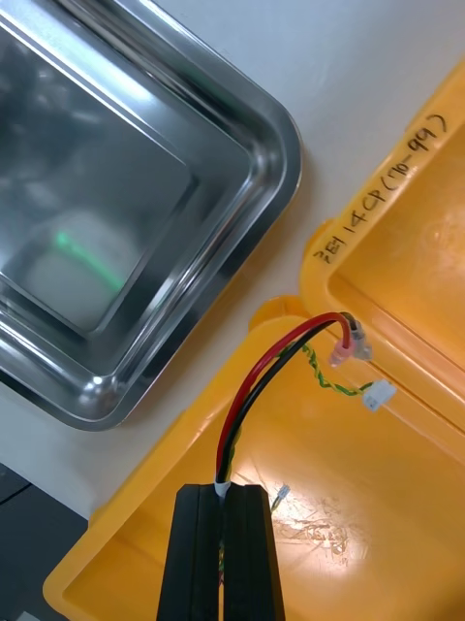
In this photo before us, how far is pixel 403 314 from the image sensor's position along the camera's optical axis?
0.25 metres

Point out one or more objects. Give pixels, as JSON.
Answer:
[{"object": "white plug", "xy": [381, 394]}, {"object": "thin twisted yellow-green wire", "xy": [326, 383]}]

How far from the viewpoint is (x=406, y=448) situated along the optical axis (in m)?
0.28

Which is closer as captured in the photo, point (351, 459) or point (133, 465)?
point (351, 459)

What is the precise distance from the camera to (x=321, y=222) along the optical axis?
24.2 centimetres

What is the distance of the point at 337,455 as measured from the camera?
0.962 ft

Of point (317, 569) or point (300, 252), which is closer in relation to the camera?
point (300, 252)

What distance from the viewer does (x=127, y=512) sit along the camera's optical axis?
0.834 feet

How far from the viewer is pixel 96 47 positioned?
22.3 centimetres

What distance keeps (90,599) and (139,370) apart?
0.20 metres

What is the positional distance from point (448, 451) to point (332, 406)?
8.3 cm

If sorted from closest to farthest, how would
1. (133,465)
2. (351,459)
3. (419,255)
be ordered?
(419,255) < (351,459) < (133,465)

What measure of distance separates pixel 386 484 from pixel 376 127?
25.7 centimetres

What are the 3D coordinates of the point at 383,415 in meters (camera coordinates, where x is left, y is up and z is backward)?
(-0.116, -0.077, -0.277)

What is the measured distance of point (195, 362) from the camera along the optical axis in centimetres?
28.4

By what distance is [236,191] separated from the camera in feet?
0.79

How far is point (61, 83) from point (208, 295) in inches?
6.23

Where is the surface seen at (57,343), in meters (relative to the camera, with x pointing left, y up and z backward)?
(0.127, -0.025, -0.290)
